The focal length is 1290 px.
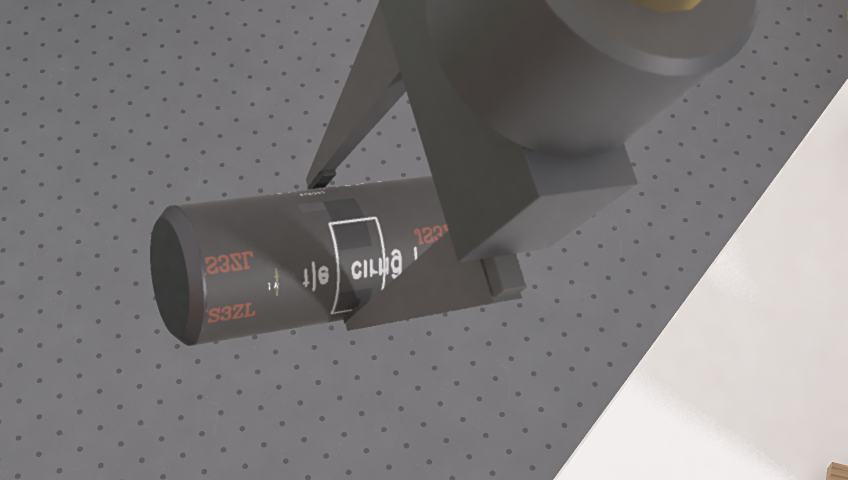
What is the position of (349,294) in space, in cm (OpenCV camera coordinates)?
(-2.8, 2.1, 49.3)

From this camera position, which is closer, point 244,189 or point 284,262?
point 284,262

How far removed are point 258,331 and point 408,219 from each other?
0.072 metres

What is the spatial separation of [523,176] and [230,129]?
1.477 m

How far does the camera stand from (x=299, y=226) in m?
0.482

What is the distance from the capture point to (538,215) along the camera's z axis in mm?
367

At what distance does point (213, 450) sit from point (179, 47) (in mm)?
625

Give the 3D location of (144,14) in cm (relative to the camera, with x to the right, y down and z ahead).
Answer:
(-41.0, -33.1, 189.8)

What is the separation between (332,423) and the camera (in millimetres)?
1574

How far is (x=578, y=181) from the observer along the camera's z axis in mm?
357

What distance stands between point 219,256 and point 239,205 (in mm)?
27

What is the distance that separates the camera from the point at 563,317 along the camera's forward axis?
165.3 cm

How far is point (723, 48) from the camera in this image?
0.321 metres

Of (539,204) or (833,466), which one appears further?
(833,466)

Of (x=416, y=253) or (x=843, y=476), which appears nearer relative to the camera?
(x=416, y=253)

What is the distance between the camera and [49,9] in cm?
190.0

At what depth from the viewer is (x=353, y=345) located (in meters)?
1.628
